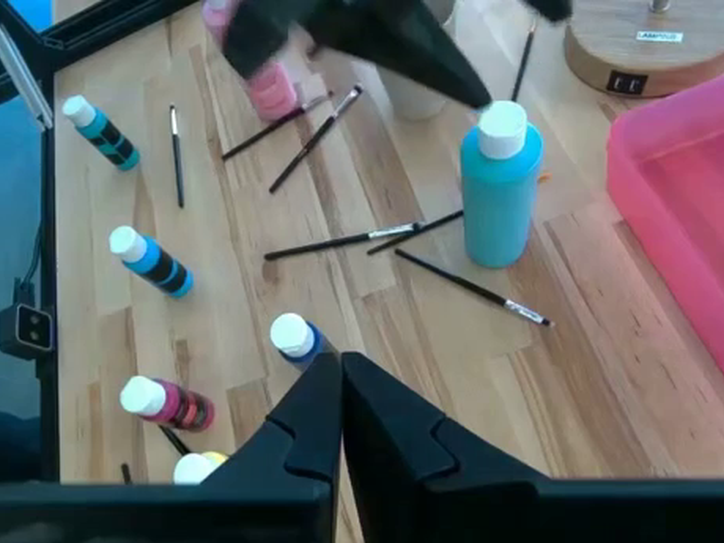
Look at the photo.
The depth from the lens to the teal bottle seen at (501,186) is 32 centimetres.
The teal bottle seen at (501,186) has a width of 5 centimetres.
